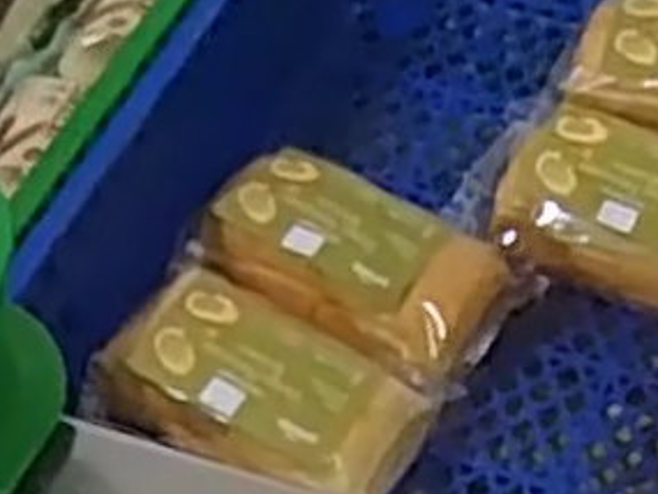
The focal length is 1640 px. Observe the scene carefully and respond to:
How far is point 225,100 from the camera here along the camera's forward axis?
1062 mm

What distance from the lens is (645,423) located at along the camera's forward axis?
98.3 centimetres

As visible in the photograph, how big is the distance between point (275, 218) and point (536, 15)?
0.286 meters

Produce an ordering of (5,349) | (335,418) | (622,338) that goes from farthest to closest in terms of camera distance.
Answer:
(622,338) > (335,418) > (5,349)

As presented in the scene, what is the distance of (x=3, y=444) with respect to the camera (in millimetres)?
551

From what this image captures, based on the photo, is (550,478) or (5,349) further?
(550,478)

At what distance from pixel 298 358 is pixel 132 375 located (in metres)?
0.094

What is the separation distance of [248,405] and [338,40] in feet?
1.137

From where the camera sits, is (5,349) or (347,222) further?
(347,222)

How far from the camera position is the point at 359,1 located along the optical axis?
1188 mm

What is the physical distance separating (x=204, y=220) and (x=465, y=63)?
0.818ft

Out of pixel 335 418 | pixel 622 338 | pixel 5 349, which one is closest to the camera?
pixel 5 349

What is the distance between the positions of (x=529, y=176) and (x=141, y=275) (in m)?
0.243

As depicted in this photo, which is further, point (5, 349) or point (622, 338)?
point (622, 338)

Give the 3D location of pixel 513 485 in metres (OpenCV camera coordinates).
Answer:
(0.108, 0.141, 0.958)

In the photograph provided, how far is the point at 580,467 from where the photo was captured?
0.971 m

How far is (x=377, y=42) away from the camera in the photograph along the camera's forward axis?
1187mm

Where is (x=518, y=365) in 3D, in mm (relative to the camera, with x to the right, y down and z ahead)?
(115, 72, 999)

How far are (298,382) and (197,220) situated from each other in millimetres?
145

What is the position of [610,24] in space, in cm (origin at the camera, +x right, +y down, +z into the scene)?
(18.5, -14.7, 108.1)

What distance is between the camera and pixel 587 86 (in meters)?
1.048

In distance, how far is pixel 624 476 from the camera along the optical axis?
966 mm

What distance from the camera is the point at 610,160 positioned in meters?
1.004
